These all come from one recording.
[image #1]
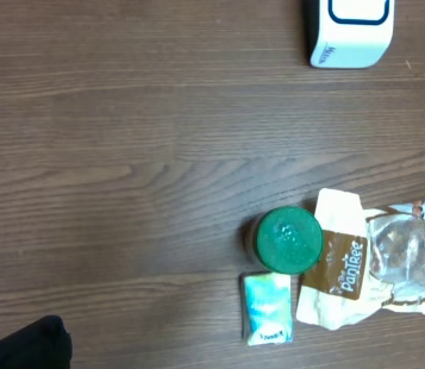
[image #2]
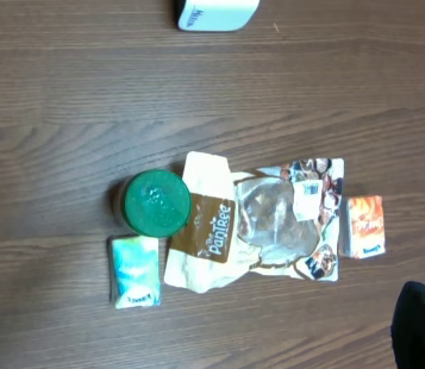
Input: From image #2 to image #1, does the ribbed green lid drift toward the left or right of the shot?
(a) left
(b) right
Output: b
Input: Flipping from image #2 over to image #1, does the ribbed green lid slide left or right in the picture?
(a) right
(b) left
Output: a
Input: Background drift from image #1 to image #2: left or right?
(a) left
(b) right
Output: a
